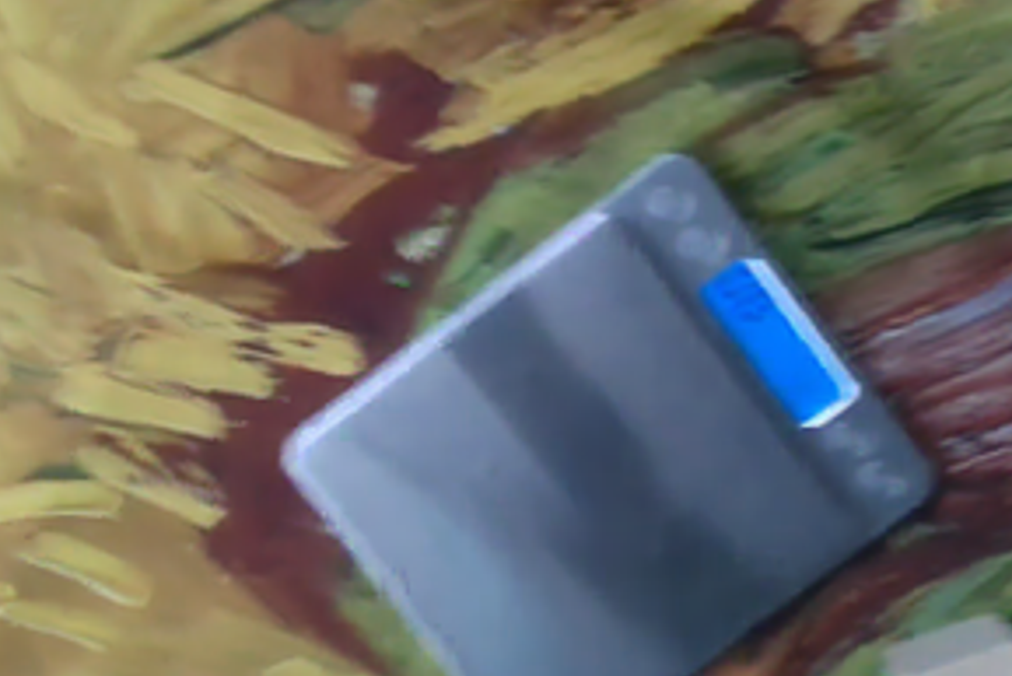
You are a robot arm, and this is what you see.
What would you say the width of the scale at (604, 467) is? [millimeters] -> Roughly 123mm.
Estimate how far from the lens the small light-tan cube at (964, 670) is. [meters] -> About 0.372m from the camera.
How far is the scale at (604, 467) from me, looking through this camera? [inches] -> Estimated at 15.1in.
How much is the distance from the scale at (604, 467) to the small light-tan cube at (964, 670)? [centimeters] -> Roughly 9.7cm.
